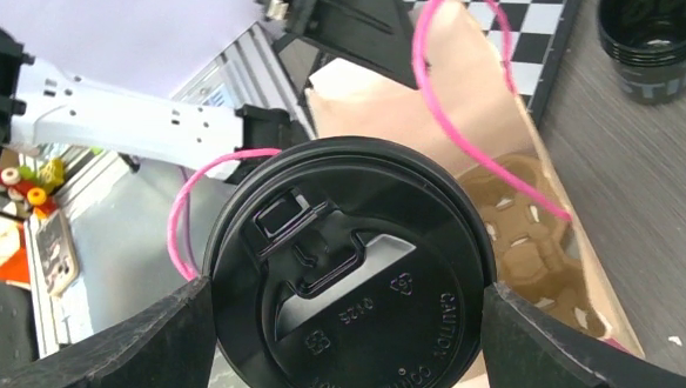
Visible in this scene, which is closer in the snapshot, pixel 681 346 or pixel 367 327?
pixel 367 327

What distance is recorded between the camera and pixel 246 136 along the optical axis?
528 millimetres

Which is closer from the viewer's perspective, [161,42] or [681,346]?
[681,346]

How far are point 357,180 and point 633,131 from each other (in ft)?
1.455

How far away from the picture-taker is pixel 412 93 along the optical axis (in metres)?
0.364

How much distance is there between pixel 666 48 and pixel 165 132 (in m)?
0.425

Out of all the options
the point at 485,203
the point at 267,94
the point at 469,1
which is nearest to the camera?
the point at 485,203

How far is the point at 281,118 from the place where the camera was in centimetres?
55.5

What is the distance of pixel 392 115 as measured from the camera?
14.51 inches

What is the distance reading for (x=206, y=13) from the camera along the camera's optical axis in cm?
76.9

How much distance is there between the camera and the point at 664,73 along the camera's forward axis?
1.351 ft

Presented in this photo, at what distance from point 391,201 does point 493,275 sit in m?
0.037

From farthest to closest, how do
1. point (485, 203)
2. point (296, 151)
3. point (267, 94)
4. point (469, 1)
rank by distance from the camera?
point (267, 94), point (469, 1), point (485, 203), point (296, 151)

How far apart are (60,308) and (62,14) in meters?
0.466

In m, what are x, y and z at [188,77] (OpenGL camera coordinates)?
(-0.248, 0.188, -0.842)

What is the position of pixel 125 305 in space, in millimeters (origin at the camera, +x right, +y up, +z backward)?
(-330, -169, -769)

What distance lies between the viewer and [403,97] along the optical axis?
1.194 feet

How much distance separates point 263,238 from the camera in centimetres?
14.1

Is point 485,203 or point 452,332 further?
point 485,203

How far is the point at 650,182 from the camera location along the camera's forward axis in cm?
46.0

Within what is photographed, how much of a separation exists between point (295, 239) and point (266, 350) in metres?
0.034

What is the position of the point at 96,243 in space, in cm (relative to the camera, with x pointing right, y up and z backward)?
(-40.7, -8.4, -85.0)

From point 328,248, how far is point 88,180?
89.7 centimetres
